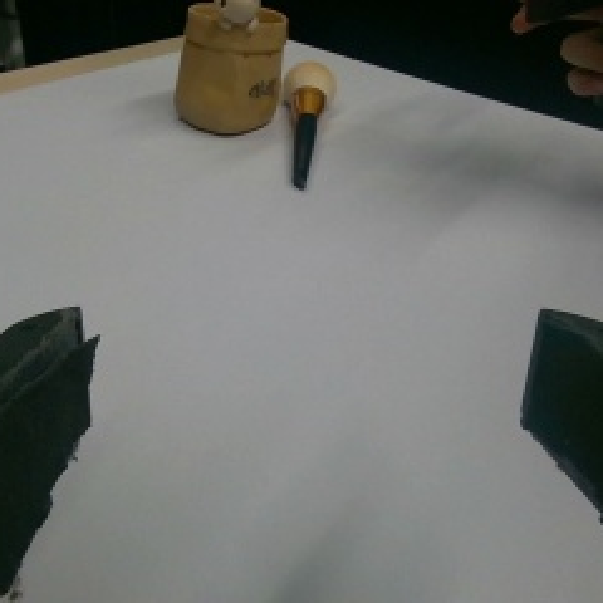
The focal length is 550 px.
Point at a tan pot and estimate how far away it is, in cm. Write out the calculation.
Pixel: (227, 94)
Opposite edges: (181, 64), (281, 74)
Span in the image = sqrt((281 - 181)^2 + (74 - 64)^2) = 100 px
Real span: about 7.4 cm
Depth = focal length * real span / span in the image = 550 * 7.4 / 100 = 40.7 cm
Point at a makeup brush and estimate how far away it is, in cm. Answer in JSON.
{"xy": [307, 86], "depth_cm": 43.6}
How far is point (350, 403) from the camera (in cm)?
22.5
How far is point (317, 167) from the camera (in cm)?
38.9
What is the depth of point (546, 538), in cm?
18.8
